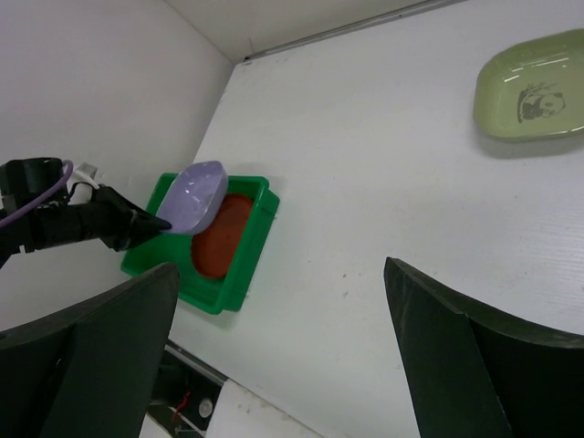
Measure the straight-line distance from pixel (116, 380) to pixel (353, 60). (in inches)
28.2 inches
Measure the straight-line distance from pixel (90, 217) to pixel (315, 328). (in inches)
14.2 inches
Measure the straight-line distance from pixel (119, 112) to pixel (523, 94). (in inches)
30.9 inches
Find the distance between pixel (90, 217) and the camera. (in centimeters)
51.6 centimeters
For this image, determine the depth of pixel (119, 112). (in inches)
32.2 inches
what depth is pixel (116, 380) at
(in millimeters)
96 millimeters
